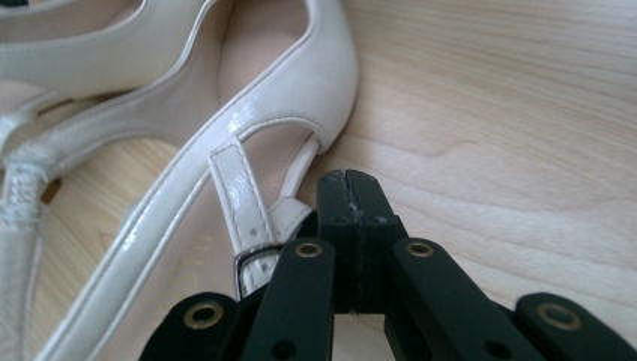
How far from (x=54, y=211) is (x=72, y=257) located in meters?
0.039

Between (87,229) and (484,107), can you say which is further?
(87,229)

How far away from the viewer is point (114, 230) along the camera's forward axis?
0.184 metres

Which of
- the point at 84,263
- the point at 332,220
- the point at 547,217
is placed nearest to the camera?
the point at 332,220

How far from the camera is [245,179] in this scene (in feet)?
0.309

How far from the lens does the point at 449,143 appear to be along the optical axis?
137 mm

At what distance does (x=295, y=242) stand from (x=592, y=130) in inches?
4.81

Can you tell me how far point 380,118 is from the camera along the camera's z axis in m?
0.151

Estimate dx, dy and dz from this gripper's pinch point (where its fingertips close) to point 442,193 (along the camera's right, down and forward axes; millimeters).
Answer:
(42, -1, 20)

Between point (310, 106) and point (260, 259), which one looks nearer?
point (260, 259)

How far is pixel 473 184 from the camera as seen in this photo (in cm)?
12.9

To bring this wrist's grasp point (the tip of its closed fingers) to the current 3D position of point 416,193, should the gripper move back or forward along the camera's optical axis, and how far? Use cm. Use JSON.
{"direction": "forward", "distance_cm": 2.3}

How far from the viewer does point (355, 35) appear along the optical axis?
169mm

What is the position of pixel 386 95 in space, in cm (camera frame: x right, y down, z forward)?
(3.2, -4.0, 15.3)

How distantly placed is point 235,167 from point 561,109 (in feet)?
0.413

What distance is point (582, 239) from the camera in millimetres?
113

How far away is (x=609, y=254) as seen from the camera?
0.109 m

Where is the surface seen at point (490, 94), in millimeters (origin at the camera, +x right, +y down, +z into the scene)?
(73, -36, 138)

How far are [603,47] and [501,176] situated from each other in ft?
0.216

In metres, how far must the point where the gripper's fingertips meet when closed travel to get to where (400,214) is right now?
0.035

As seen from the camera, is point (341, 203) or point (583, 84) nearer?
point (341, 203)

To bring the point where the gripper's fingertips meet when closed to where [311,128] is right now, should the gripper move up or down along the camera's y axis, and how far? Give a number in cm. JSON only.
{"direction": "up", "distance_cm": 2.7}

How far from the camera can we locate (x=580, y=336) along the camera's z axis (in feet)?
0.167

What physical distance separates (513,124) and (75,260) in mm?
236

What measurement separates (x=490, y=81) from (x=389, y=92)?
0.043 metres

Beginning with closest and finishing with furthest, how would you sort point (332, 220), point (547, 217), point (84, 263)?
1. point (332, 220)
2. point (547, 217)
3. point (84, 263)

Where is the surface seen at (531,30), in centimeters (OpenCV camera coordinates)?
(9.2, -6.4, 14.0)
